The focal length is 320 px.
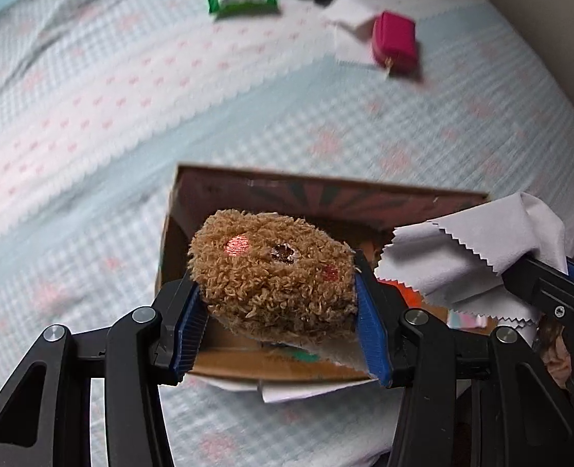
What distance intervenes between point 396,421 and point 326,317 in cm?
32.3

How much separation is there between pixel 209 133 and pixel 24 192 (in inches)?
10.95

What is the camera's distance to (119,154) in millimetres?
349

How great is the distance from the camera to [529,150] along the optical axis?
41.5 cm

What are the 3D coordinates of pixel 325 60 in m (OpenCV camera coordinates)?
(0.057, -0.247, 0.407)

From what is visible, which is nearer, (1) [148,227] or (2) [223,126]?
(1) [148,227]

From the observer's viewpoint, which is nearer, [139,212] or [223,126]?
[139,212]

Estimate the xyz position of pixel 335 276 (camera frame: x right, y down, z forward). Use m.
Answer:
(0.016, 0.014, 0.103)

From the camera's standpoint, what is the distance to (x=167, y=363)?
0.068m

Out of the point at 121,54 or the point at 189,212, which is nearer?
the point at 189,212

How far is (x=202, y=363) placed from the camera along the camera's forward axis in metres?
0.236

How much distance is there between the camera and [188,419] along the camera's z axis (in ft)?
0.993

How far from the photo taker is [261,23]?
1.335 feet

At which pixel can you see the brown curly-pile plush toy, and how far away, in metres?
(274,271), 0.098 metres

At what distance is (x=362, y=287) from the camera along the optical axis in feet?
0.320

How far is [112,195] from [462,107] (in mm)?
516

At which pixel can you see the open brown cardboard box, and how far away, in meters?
[230, 180], 0.275 meters

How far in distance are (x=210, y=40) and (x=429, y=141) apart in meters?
0.350

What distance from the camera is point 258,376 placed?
0.226 metres
